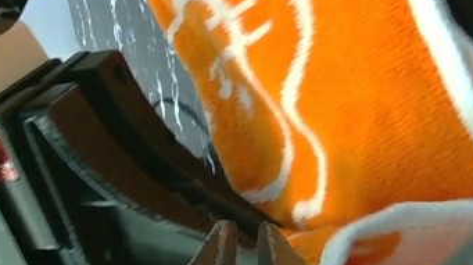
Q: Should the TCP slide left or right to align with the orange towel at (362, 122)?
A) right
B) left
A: A) right
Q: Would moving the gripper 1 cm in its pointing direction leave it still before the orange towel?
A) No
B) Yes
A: B) Yes
